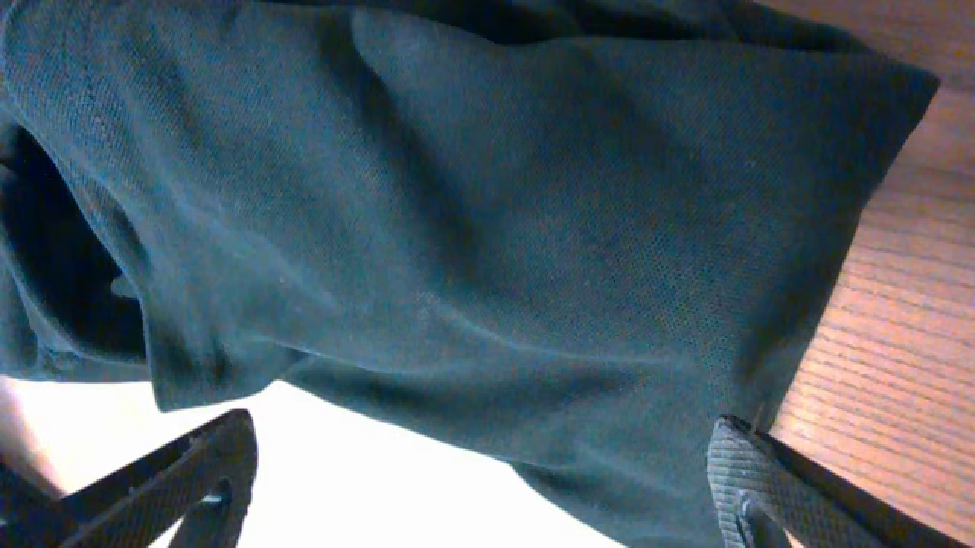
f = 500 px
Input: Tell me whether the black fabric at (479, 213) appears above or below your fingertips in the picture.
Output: In the picture, the black fabric at (479, 213) is above the fingertips.
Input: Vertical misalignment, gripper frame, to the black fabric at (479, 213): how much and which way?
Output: Looks like 1.3 in up.
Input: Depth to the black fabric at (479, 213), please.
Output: I'd estimate 5.0 in.
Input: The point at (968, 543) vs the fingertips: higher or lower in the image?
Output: In the image, the point at (968, 543) appears lower than the fingertips.
